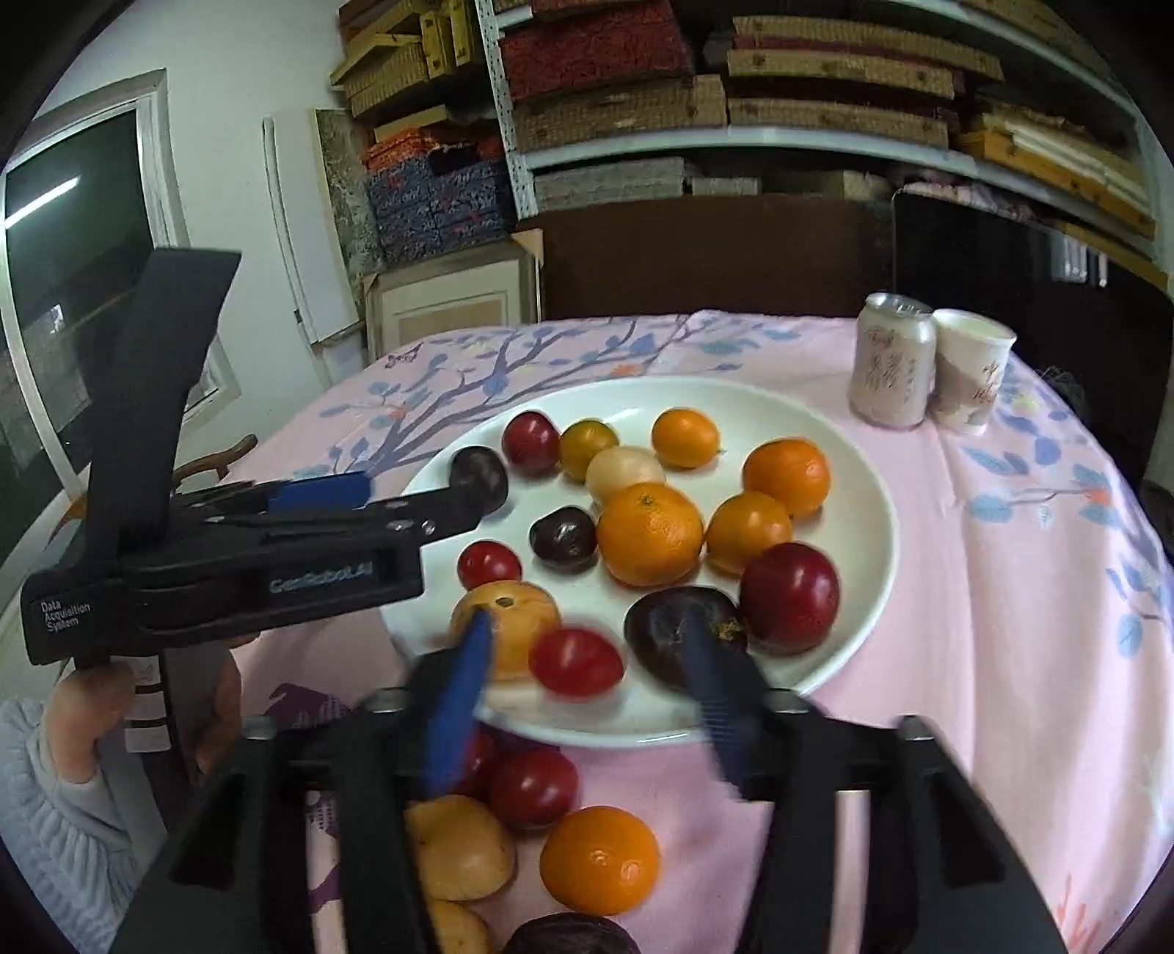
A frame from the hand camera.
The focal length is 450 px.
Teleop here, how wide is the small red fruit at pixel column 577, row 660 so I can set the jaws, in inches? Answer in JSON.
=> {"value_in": 1.2}
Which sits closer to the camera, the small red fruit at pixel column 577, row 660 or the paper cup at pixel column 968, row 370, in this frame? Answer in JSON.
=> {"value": "small red fruit"}
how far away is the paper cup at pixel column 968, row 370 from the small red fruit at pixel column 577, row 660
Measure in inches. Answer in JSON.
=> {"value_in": 12.8}
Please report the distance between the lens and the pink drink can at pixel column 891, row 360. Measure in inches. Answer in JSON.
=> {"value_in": 10.0}
